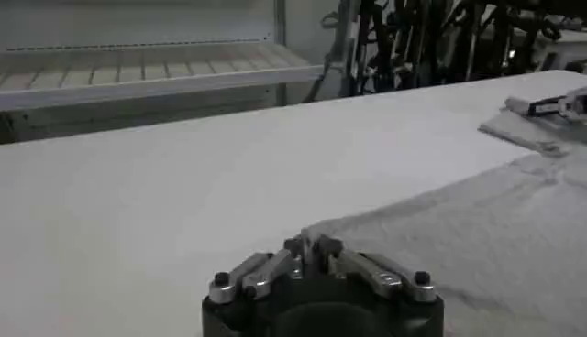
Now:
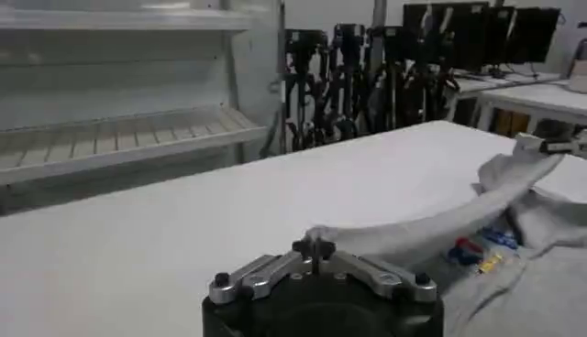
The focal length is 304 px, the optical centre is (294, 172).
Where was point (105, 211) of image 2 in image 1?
[123, 151]
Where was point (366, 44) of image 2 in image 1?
out of view
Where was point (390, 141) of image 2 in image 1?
[504, 89]
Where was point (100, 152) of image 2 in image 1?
[124, 80]
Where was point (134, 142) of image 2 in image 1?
[164, 72]
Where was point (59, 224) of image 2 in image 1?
[56, 164]
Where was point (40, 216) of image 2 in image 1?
[33, 150]
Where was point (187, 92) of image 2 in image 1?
[226, 20]
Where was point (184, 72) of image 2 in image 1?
out of view
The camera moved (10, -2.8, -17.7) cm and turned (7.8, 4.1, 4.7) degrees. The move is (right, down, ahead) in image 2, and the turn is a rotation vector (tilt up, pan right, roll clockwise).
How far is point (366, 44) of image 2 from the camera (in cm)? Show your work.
Match in image 1: out of view, so can't triangulate
Depth by eye ≈ 161.1 cm
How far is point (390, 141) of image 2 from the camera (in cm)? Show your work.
Match in image 1: (504, 89)
Lens distortion: small
Corrected for the turn = (504, 89) rotated by (-7.8, -4.1, -4.7) degrees = (463, 120)
Parallax in x = 463 - 390 = 73 px
Pixels from centre = 463 - 294 = 169 px
Depth = (focal length × move right - pixels from centre × move ahead) / parallax = (304 × 10 - 169 × (-17.7)) / 73 = (3040 - (-2991.3)) / 73 = 6031.3 / 73 = 82.6 cm
